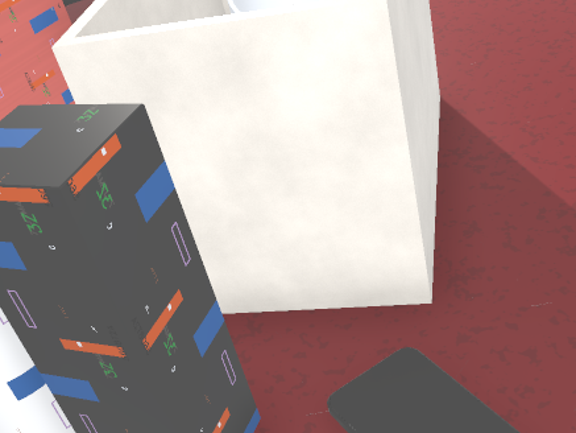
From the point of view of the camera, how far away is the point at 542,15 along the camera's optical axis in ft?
2.87

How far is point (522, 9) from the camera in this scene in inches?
35.36

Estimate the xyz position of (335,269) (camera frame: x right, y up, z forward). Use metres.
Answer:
(0.033, -0.037, 0.538)

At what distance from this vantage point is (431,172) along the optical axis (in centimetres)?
61.7

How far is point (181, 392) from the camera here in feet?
1.33

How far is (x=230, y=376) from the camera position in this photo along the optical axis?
17.77 inches

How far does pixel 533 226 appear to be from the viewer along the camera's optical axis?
0.58 metres

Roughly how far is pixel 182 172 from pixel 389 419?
8.00 inches

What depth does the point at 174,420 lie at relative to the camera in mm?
400

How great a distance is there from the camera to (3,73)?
0.51m

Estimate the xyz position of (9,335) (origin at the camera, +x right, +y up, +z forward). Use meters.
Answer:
(-0.146, -0.063, 0.412)

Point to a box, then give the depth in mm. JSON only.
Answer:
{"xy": [106, 292], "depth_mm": 348}
